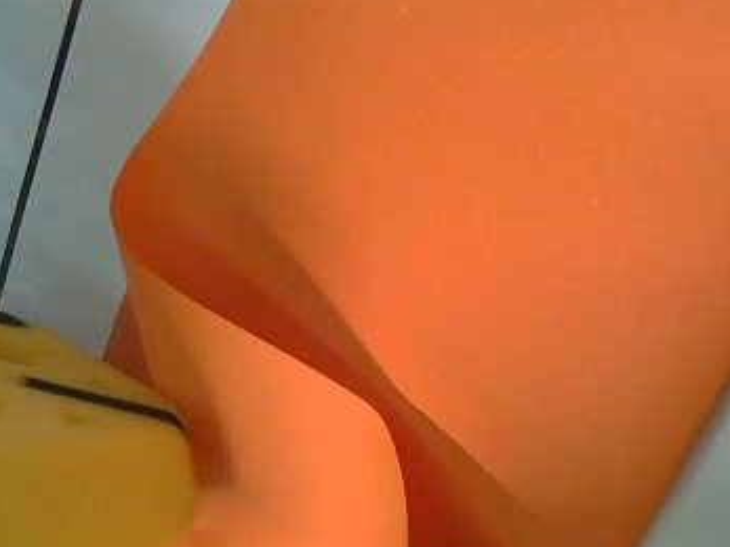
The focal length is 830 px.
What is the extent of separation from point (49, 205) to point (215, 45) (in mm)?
56

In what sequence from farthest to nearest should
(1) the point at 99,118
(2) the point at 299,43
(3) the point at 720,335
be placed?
(1) the point at 99,118 > (2) the point at 299,43 > (3) the point at 720,335

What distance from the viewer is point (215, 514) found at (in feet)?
0.391

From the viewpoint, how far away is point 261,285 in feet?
0.390

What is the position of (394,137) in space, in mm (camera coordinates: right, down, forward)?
(4, -17, 106)

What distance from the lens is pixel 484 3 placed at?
0.321 feet

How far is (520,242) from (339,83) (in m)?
0.037

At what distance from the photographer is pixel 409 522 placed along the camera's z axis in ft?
0.322

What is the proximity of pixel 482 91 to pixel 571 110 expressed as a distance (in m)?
0.012

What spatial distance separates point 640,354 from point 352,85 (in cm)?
5.3

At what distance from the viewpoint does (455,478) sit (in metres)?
0.094

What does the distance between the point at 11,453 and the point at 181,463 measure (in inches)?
0.95

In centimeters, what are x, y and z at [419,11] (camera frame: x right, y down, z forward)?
(0.7, -3.3, 10.5)

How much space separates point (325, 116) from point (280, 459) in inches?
1.84

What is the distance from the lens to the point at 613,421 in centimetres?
8.3

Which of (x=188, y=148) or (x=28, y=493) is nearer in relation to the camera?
(x=28, y=493)

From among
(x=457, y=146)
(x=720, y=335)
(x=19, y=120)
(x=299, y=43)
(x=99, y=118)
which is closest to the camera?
(x=720, y=335)

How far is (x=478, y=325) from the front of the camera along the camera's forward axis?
0.095 meters

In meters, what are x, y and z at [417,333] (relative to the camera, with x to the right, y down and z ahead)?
(0.006, 0.007, 0.100)

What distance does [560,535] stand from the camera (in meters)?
0.086

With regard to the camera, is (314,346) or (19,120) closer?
(314,346)

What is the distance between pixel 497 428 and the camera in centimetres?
9.2

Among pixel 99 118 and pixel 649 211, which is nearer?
pixel 649 211
